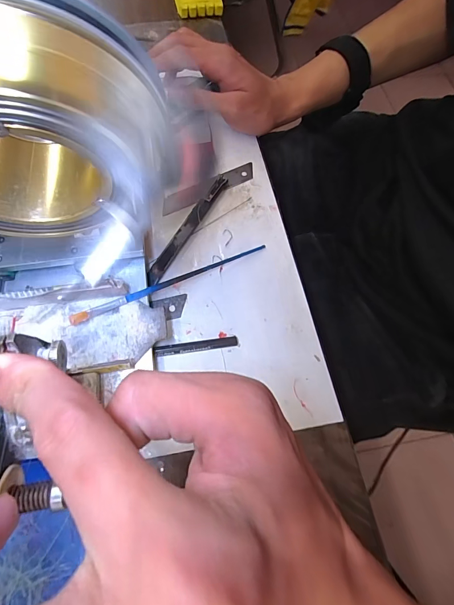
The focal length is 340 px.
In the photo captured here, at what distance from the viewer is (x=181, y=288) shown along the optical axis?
0.898 feet

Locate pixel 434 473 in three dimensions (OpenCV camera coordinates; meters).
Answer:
(0.502, 0.389, 1.011)

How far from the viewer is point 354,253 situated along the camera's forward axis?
39.8 cm

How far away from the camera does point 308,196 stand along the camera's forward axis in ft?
1.339

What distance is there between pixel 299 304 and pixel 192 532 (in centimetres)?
22.7

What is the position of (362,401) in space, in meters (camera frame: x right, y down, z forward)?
(0.132, 0.088, 0.385)

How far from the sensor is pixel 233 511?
79 mm

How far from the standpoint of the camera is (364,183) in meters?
0.385

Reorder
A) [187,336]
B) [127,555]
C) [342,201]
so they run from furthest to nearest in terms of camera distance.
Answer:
[342,201] > [187,336] > [127,555]

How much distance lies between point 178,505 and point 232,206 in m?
0.257

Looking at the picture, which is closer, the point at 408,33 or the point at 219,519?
the point at 219,519

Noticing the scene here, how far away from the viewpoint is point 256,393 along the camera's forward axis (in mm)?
106

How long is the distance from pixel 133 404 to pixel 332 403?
0.194 meters

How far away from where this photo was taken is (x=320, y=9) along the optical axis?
88.1 cm

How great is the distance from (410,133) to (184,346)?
345mm

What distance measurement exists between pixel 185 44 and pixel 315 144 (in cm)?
23.4

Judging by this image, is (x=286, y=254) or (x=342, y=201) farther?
(x=342, y=201)

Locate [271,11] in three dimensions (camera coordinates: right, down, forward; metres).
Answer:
(0.151, -0.966, 0.943)

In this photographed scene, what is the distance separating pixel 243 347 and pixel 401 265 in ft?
0.704

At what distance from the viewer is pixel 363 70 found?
0.305m

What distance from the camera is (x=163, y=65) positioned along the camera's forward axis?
0.845ft

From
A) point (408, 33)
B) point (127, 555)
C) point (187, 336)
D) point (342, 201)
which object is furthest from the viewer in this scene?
point (342, 201)

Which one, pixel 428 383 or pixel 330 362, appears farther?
pixel 428 383
